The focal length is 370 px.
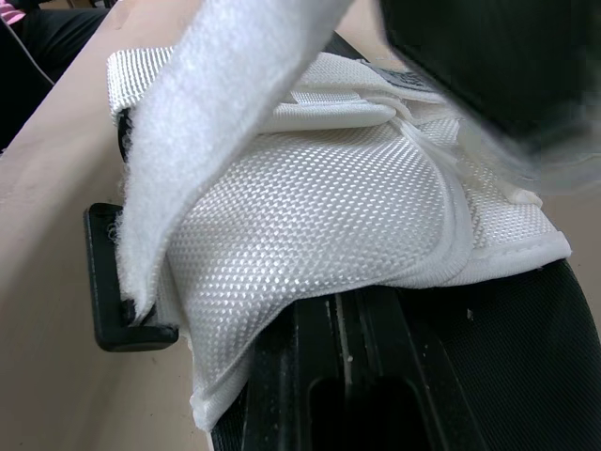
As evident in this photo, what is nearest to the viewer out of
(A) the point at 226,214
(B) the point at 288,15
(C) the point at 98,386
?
(B) the point at 288,15

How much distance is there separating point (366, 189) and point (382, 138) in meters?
0.027

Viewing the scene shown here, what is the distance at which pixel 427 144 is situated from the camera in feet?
0.327

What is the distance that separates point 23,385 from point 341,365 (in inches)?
4.14

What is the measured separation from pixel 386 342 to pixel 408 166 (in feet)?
0.145

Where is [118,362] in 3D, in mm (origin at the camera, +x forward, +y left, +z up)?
(109, 53, -41)

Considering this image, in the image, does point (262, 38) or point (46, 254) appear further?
point (46, 254)

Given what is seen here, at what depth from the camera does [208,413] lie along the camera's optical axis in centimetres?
7.0

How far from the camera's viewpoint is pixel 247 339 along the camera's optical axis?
0.062 m

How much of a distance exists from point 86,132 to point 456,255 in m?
0.195

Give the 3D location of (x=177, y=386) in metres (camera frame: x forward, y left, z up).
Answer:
(0.102, 0.034, -0.045)

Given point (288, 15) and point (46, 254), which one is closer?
point (288, 15)

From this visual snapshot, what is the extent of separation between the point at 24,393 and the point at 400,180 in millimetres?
120

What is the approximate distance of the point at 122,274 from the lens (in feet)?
0.240

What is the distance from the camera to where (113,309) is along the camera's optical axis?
70 millimetres

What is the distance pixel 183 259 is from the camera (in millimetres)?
71

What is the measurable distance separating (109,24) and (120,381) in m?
0.292

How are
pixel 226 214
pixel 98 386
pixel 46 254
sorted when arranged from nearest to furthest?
pixel 226 214
pixel 98 386
pixel 46 254

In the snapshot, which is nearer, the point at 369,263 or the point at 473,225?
the point at 369,263

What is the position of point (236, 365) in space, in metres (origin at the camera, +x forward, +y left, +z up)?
(0.065, 0.011, -0.025)

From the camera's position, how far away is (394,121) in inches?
4.08

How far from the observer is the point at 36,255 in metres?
0.142

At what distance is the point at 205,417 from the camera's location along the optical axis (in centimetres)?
7.1
